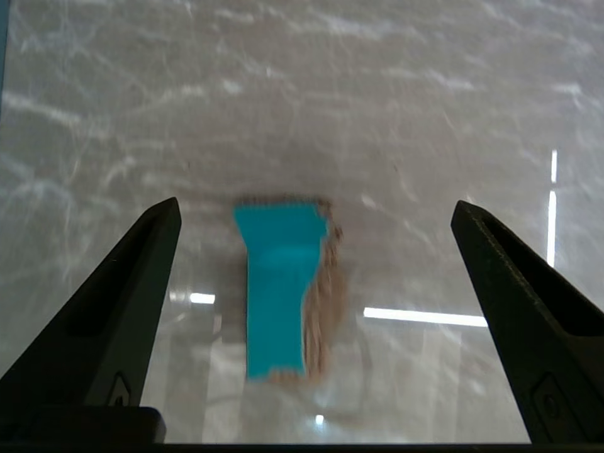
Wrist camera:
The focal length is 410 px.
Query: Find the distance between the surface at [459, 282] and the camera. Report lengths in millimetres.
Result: 225 millimetres
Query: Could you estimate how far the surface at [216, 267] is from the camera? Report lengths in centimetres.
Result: 21.3 centimetres
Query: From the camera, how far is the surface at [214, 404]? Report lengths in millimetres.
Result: 205 millimetres
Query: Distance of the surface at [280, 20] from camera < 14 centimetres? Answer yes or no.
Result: No
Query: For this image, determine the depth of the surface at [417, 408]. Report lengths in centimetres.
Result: 21.5 centimetres
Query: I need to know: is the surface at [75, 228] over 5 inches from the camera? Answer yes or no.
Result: Yes
